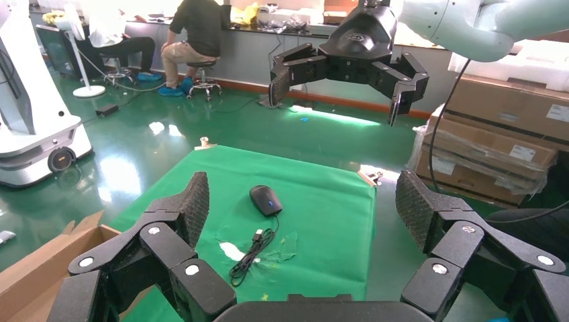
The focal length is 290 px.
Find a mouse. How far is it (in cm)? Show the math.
Location: (266, 198)
Opposite edges: (254, 206), (275, 194)
Size in pixels = sqrt((275 - 254)**2 + (206 - 194)**2) = 24 px
Actual size ~ 5.9 cm
Distance from the camera = focal length * actual size / size in pixels = 290 * 5.9 / 24 = 71.3 cm
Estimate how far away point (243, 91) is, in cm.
323.0
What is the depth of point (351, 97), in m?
2.891
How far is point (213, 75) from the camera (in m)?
3.361
